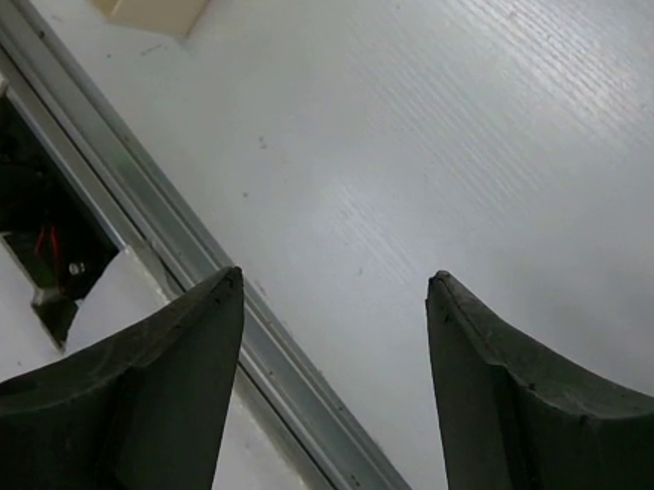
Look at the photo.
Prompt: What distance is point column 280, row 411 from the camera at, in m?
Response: 0.444

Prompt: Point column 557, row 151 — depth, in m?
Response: 0.316

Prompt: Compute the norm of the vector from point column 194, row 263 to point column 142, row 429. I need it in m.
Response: 0.389

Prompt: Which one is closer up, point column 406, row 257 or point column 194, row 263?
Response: point column 406, row 257

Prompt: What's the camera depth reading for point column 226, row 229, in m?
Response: 0.441

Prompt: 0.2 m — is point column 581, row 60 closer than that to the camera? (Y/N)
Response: N.

